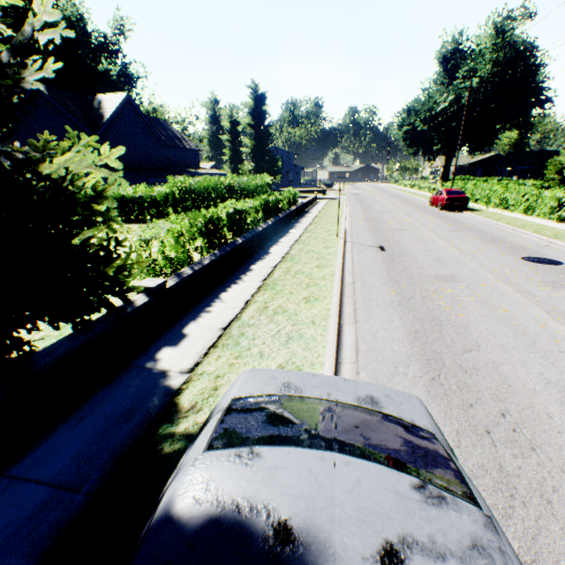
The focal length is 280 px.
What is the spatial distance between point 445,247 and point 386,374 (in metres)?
9.37

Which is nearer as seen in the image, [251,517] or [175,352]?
[251,517]

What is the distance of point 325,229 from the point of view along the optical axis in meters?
15.6

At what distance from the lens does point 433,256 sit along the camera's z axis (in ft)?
34.2

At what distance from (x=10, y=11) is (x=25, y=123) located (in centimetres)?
2056

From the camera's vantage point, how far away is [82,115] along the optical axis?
1073 inches

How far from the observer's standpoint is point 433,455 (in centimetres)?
157

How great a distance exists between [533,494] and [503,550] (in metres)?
2.49

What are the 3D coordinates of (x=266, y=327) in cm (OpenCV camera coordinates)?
(-32, 89, 550)

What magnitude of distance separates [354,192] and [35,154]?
4874cm

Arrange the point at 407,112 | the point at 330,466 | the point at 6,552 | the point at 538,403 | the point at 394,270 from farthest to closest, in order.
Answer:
the point at 407,112
the point at 394,270
the point at 538,403
the point at 6,552
the point at 330,466

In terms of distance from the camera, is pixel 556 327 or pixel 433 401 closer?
pixel 433 401

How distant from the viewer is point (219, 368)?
436 cm

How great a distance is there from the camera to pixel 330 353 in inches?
184

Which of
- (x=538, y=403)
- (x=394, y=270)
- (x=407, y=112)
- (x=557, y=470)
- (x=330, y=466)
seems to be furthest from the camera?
(x=407, y=112)

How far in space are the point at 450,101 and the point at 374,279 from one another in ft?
156

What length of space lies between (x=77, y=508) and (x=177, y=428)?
1.04 metres

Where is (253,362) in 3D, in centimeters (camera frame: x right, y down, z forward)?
(-46, 127, 449)

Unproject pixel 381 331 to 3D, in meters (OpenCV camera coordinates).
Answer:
(1.94, 0.96, 5.53)

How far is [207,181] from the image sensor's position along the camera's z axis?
1859 centimetres

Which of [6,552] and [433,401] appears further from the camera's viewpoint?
[433,401]

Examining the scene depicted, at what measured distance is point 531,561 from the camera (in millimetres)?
2227

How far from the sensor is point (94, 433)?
328 centimetres
